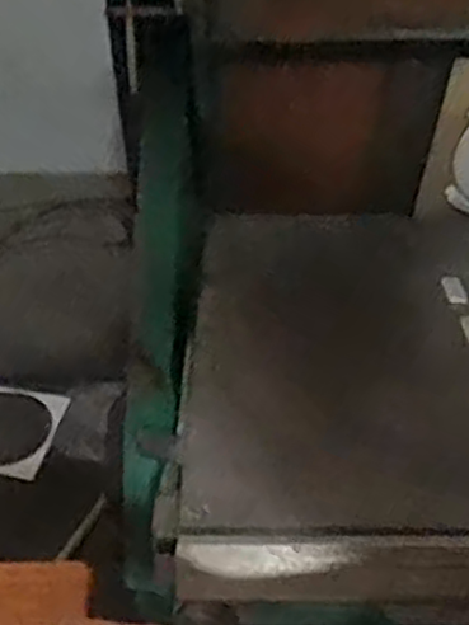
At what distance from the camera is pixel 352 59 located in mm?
1225

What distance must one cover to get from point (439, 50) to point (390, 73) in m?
0.07

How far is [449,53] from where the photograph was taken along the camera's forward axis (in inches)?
47.75

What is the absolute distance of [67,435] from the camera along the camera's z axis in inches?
81.74

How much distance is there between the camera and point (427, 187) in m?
1.41

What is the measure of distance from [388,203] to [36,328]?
3.387 feet

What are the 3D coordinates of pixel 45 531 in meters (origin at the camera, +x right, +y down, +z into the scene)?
(-0.427, 0.492, 1.944)

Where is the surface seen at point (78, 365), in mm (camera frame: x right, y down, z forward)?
(-384, 132, 2173)

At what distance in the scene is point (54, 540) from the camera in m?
1.95

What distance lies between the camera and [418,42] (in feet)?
3.94

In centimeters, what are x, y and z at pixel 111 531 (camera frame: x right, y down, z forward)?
(-15.1, 26.7, 105.8)

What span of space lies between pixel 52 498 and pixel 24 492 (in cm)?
6.3

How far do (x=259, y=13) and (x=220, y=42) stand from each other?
0.06 meters

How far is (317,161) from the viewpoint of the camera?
1.38m

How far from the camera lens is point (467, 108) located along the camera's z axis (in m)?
1.28

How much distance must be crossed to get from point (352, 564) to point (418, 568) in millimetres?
53

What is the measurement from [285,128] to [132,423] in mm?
545

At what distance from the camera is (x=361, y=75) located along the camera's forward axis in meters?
1.25
